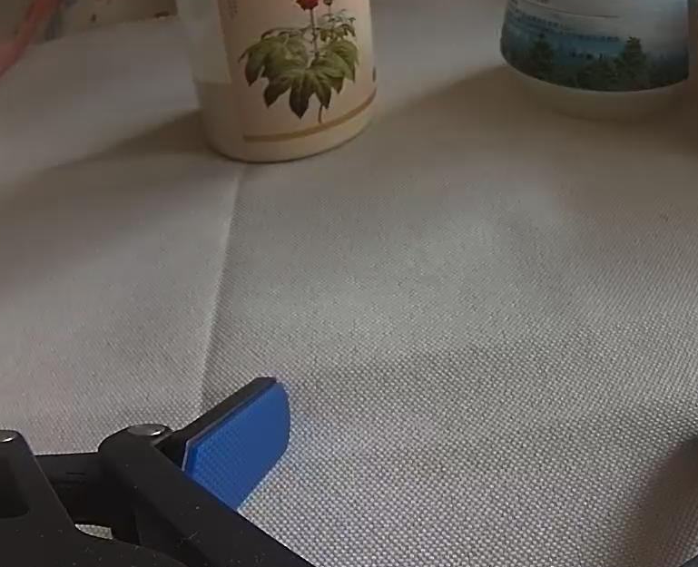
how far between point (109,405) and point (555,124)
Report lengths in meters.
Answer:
0.186
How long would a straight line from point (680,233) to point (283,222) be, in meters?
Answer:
0.127
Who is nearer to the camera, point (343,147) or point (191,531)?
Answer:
point (191,531)
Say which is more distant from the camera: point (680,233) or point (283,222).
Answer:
point (283,222)
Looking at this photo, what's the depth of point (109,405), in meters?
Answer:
0.174
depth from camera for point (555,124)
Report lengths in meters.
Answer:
0.246
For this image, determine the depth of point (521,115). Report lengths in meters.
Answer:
0.254
